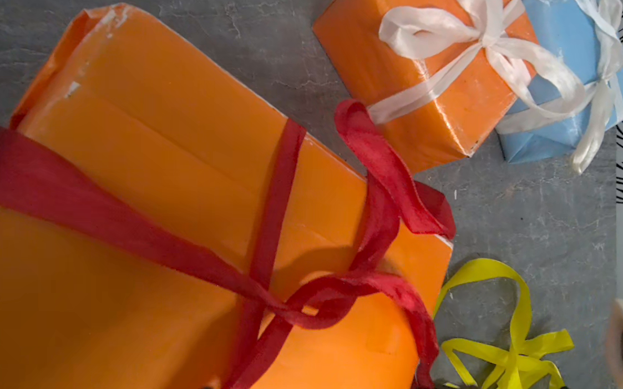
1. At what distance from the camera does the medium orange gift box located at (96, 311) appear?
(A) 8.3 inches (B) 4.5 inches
B
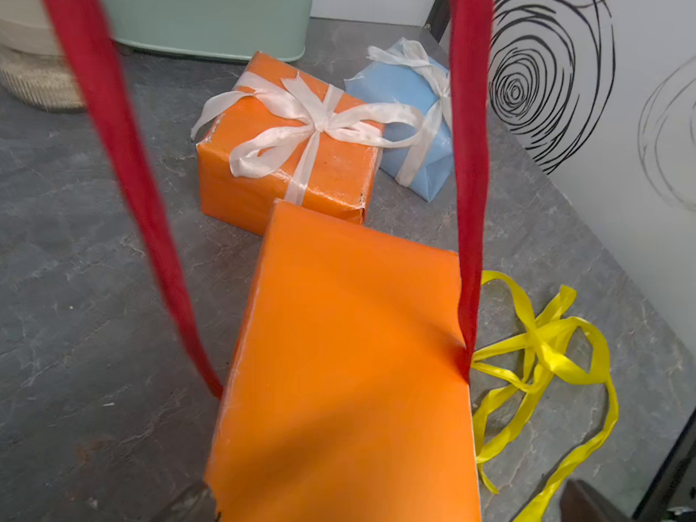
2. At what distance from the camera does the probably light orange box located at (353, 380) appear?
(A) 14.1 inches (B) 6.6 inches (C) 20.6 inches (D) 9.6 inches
B
